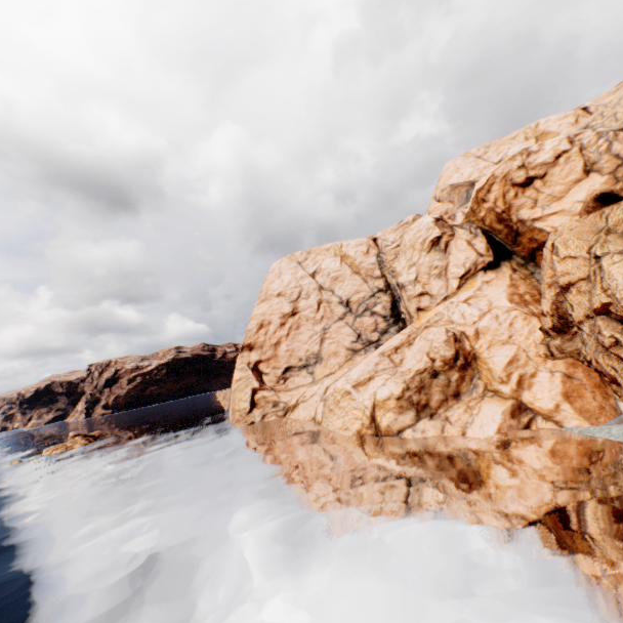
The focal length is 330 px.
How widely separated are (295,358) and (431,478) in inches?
1464

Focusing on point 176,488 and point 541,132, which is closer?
point 176,488

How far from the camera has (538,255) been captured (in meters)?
36.0

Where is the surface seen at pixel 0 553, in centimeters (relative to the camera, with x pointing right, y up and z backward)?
(-1934, -1511, -1988)

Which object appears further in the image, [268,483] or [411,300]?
[411,300]

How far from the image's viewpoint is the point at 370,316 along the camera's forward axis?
53.9 meters

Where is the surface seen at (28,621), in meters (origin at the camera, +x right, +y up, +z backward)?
(-11.89, -13.03, -13.38)

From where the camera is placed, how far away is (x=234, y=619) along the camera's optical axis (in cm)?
1152

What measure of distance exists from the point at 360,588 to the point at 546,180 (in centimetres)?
4027

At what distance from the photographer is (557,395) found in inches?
962

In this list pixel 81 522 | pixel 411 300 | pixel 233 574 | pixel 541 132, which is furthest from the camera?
pixel 541 132

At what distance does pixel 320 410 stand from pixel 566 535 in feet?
86.3

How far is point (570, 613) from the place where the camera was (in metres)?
9.56

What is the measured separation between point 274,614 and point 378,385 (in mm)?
21162

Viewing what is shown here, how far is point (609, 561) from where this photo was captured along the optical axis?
36.5ft

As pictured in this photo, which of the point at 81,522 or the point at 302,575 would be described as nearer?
the point at 302,575

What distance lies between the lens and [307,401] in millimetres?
42639

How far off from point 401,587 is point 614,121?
47.1m

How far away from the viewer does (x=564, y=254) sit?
24.1 meters

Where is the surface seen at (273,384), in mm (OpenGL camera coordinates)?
(-6273, -12025, -53063)

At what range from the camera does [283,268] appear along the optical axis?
64.8 m

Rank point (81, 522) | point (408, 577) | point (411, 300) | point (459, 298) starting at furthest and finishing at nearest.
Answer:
point (411, 300)
point (459, 298)
point (81, 522)
point (408, 577)

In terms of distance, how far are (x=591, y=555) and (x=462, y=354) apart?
1933cm
